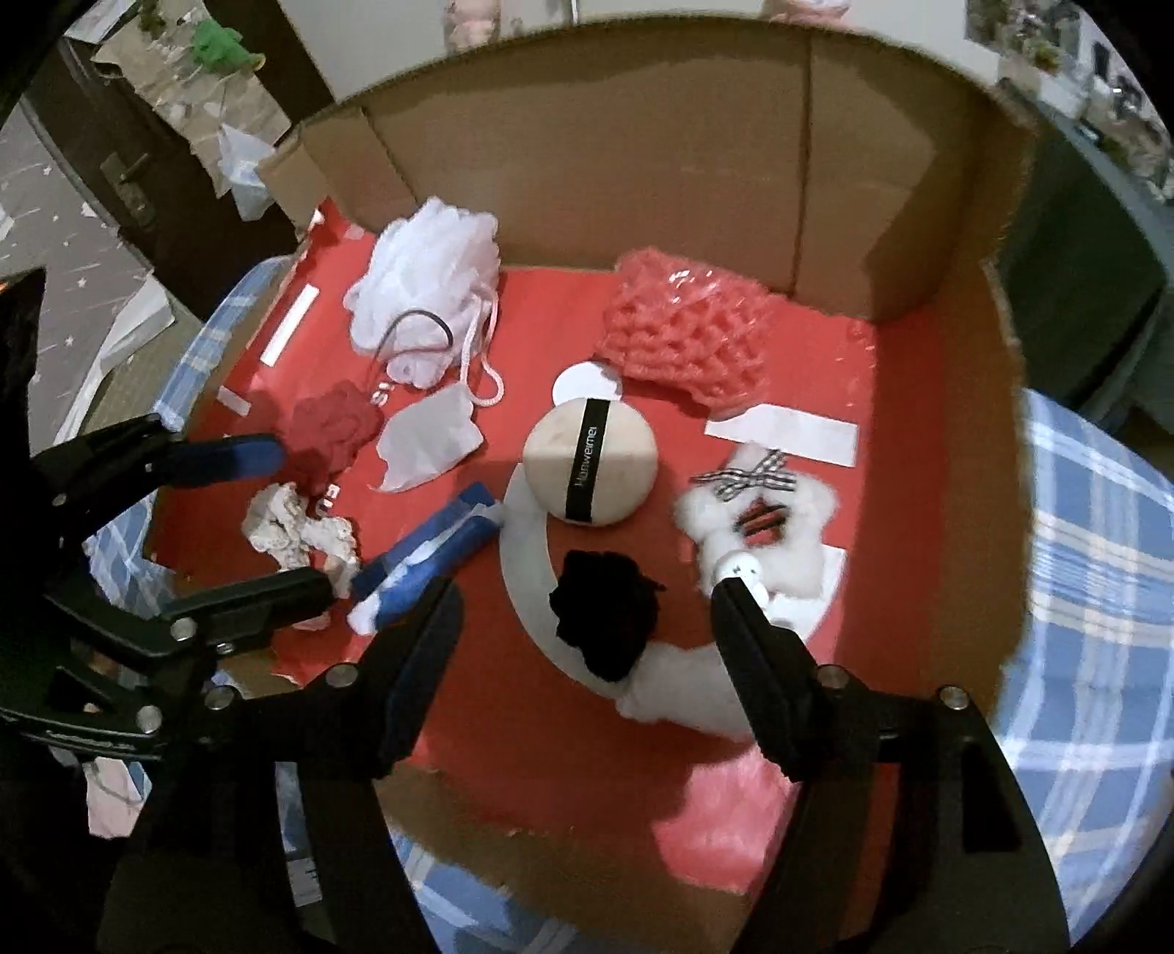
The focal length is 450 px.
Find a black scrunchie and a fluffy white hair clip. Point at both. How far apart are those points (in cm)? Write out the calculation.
Black scrunchie: at (602, 617), depth ≈ 13.0 cm
Fluffy white hair clip: at (762, 515), depth ≈ 15.2 cm
Difference across the image ≈ 6.4 cm
Depth difference = 15.2 − 13.0 = 2.2 cm
Distance = √(difference across the image² + depth difference²) = √(6.4² + 2.2²) = 6.8 cm
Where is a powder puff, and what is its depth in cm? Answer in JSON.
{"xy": [591, 467], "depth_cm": 17.4}
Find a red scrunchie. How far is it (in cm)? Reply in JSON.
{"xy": [329, 426], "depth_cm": 20.1}
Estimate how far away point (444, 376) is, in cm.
22.3
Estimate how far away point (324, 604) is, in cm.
11.8
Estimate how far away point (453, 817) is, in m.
0.118
